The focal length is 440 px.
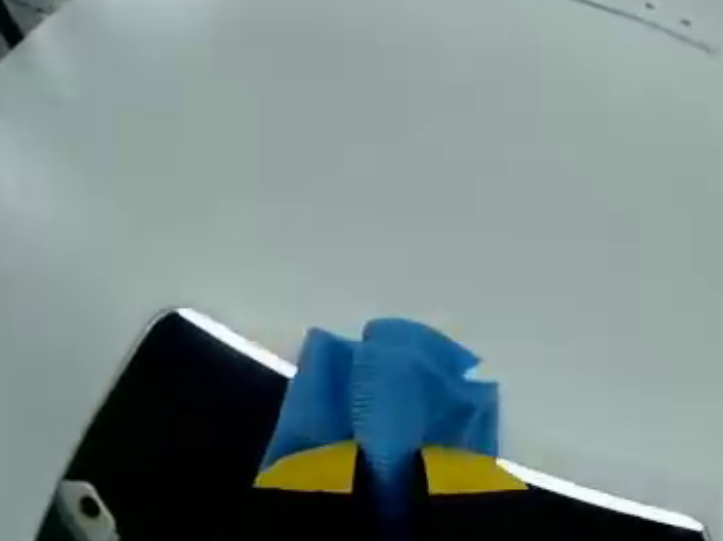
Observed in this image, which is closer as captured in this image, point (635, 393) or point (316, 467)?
point (316, 467)

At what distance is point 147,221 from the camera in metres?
0.193

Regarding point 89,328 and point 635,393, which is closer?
point 635,393

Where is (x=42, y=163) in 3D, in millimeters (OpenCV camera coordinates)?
(-220, -71, 233)

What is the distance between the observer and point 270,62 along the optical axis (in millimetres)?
244

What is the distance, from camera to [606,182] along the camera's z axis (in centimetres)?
17.4

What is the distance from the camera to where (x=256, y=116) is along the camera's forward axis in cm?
21.9

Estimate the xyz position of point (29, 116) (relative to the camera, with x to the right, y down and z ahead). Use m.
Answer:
(-0.283, -0.127, 0.272)

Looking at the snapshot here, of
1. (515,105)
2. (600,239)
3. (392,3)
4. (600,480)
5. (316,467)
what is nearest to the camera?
(316,467)

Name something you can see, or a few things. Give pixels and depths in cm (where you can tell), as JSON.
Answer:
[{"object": "blue cleaning cloth", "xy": [386, 387], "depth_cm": 11.3}, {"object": "white table", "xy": [509, 140], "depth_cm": 19.1}, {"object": "rectangular mirror", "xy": [169, 439]}]

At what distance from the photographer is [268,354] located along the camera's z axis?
14.9 cm

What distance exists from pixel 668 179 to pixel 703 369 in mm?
95

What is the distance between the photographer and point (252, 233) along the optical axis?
0.181 meters

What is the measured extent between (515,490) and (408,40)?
0.248m

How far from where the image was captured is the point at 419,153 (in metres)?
0.192

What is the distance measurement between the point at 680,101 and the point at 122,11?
1.633 feet

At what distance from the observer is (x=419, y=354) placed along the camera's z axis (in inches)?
4.66

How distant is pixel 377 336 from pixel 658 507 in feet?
0.386
